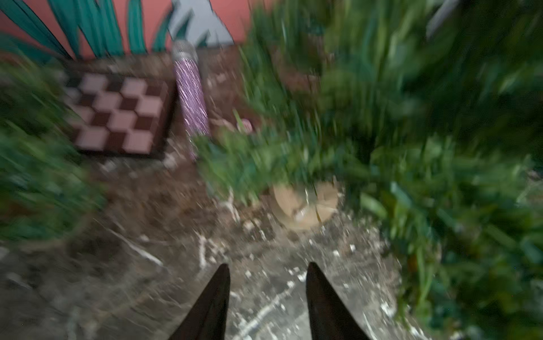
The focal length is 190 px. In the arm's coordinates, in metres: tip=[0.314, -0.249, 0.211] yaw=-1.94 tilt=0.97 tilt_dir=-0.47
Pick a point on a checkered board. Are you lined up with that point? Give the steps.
Checkered board: pixel (117, 114)
Going straight down, the gripper lands at: (247, 273)
Gap right in the picture ≈ -0.216 m
Gap up in the picture ≈ 0.209 m
Picture right, in the arm's axes = (cos(yaw), sin(yaw)) = (cos(-1.94), sin(-1.94)) = (-0.361, -0.933)
Picture up, in the arm's axes = (-sin(yaw), cos(yaw)) = (0.933, -0.361)
Move = gap right × picture right + gap up × picture up = -0.216 × (-0.361, -0.933) + 0.209 × (0.933, -0.361) = (0.273, 0.126) m
New position = tip + move = (0.314, -0.249) + (0.273, 0.126) = (0.587, -0.123) m
Length of the move = √(0.273² + 0.126²) = 0.301 m
Lined up (within 0.02 m)? 0.301 ≥ 0.02, so no
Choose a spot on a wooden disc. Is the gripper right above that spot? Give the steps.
Wooden disc: pixel (305, 205)
Going straight down, the gripper lands at: (247, 273)
Gap right in the picture ≈ 0.073 m
Gap up in the picture ≈ 0.074 m
Picture right, in the arm's axes = (cos(yaw), sin(yaw)) = (cos(-1.94), sin(-1.94)) = (-0.361, -0.933)
Picture up, in the arm's axes = (-sin(yaw), cos(yaw)) = (0.933, -0.361)
Move = gap right × picture right + gap up × picture up = 0.073 × (-0.361, -0.933) + 0.074 × (0.933, -0.361) = (0.043, -0.095) m
New position = tip + move = (0.314, -0.249) + (0.043, -0.095) = (0.357, -0.344) m
Length of the move = √(0.043² + (-0.095)²) = 0.104 m
Lined up (within 0.02 m)? 0.104 ≥ 0.02, so no
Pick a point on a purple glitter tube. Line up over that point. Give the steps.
Purple glitter tube: pixel (191, 97)
Going straight down, the gripper lands at: (247, 273)
Gap right in the picture ≈ -0.108 m
Gap up in the picture ≈ 0.251 m
Picture right, in the arm's axes = (cos(yaw), sin(yaw)) = (cos(-1.94), sin(-1.94)) = (-0.361, -0.933)
Picture up, in the arm's axes = (-sin(yaw), cos(yaw)) = (0.933, -0.361)
Move = gap right × picture right + gap up × picture up = -0.108 × (-0.361, -0.933) + 0.251 × (0.933, -0.361) = (0.273, 0.010) m
New position = tip + move = (0.314, -0.249) + (0.273, 0.010) = (0.587, -0.239) m
Length of the move = √(0.273² + 0.010²) = 0.273 m
Already lined up (within 0.02 m)? 0.273 ≥ 0.02, so no
